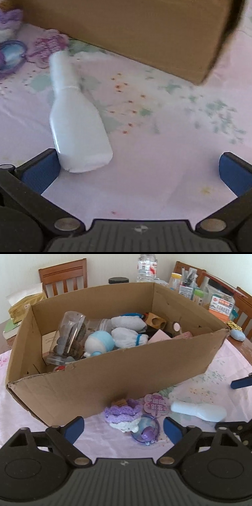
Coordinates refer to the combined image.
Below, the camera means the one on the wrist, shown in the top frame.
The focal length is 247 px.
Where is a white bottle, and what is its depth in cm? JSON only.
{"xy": [77, 120], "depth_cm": 14.7}
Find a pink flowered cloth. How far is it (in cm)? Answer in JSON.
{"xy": [249, 100], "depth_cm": 17.6}
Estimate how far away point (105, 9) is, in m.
0.157
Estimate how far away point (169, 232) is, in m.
0.051
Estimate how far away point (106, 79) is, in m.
0.185
